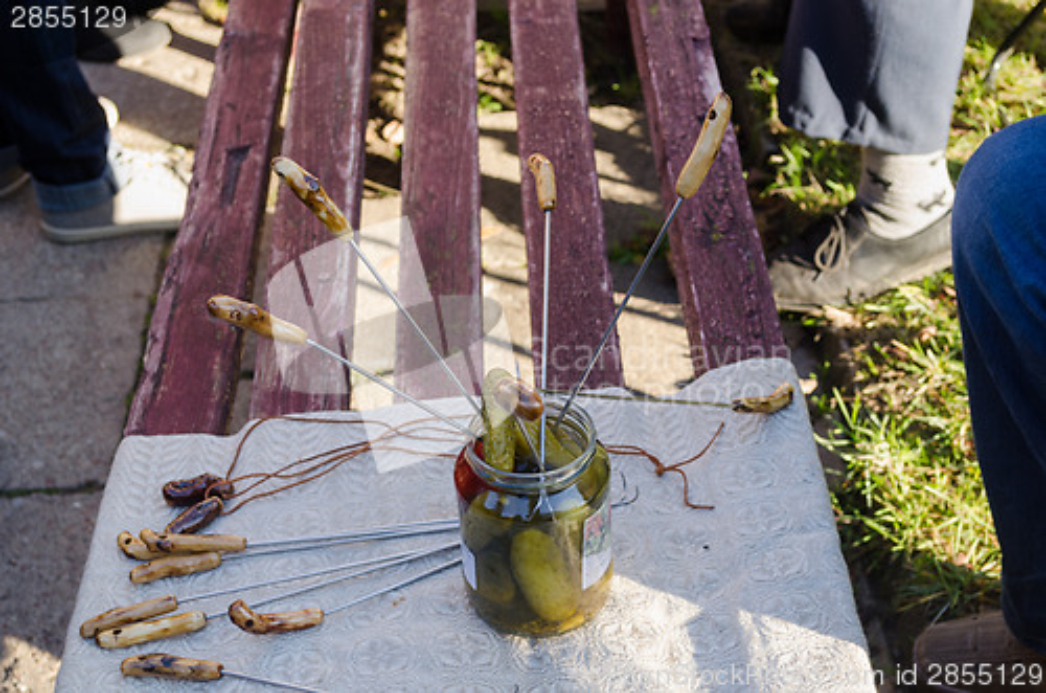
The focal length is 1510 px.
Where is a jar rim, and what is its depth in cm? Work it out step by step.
Pixel: (538, 476)
Endpoints: (475, 472), (595, 436)
Span in pixels = √((595 − 475)² + (472 − 436)²) = 125 px
Physical span ≈ 9.5 cm
Distance = focal length × physical span / span in pixels = 1510 × 9.5 / 125 = 114.8 cm
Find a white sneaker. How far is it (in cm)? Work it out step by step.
Pixel: (126, 204)
Endpoints: (49, 237), (183, 181)
Span in pixels = √((183 − 49)² + (237 − 181)²) = 145 px
Physical span ≈ 23.2 cm
Distance = focal length × physical span / span in pixels = 1510 × 23.2 / 145 = 241.6 cm
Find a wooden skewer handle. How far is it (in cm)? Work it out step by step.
Pixel: (151, 631)
Endpoints: (97, 641), (206, 618)
Span in pixels = √((206 − 97)² + (641 − 618)²) = 111 px
Physical span ≈ 9.3 cm
Distance = focal length × physical span / span in pixels = 1510 × 9.3 / 111 = 126.5 cm
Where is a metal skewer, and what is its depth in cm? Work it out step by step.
Pixel: (260, 622)
Endpoints: (84, 635), (457, 547)
Span in pixels = √((457 − 84)² + (635 − 547)²) = 383 px
Physical span ≈ 32.1 cm
Distance = focal length × physical span / span in pixels = 1510 × 32.1 / 383 = 126.6 cm
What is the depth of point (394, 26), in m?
2.822
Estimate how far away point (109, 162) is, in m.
2.413
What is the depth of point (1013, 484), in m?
1.396
